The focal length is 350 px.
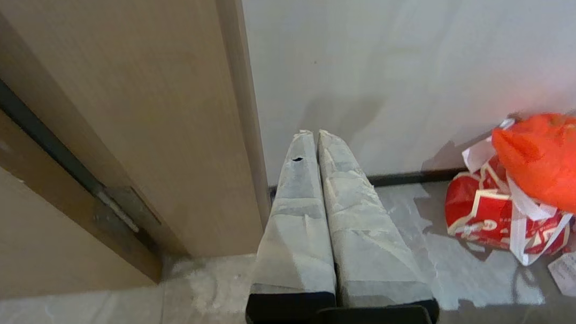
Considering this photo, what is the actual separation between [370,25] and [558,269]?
2.389ft

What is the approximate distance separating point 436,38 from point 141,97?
0.44 meters

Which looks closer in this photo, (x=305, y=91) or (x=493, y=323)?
(x=305, y=91)

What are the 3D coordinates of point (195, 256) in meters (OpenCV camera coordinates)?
(-0.214, 0.219, 0.807)

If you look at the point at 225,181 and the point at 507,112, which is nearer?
the point at 225,181

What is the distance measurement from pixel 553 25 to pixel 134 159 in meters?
0.66

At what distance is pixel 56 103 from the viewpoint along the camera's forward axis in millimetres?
383

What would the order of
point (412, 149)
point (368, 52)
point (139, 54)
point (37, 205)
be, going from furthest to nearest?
1. point (412, 149)
2. point (368, 52)
3. point (37, 205)
4. point (139, 54)

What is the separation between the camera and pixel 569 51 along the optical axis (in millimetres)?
595

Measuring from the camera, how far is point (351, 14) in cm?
49.4

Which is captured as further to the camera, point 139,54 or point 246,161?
point 246,161

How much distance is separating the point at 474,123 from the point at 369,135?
0.744 ft

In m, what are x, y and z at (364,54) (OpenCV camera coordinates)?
(0.122, -0.172, 0.559)

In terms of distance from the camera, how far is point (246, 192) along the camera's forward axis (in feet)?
1.86

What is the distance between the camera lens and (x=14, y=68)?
34.3 cm

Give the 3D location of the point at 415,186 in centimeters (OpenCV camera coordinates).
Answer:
(33.6, 6.6, 92.5)

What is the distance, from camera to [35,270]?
2.069 feet

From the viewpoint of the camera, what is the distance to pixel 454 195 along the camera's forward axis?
2.818ft

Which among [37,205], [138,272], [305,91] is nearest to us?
[37,205]

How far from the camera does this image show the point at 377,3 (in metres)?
0.48

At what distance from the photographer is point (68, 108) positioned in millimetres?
388

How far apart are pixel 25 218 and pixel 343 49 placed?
51.4 centimetres

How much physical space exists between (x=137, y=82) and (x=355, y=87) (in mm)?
385
